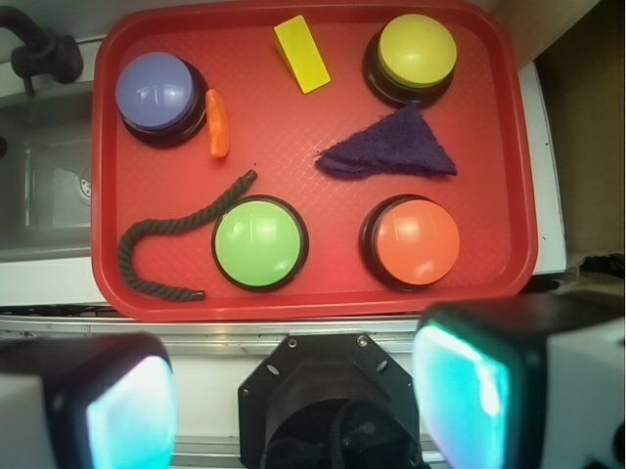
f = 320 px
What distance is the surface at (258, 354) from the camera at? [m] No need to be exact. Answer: It's 0.32m away.
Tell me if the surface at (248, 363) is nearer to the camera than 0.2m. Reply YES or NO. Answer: NO
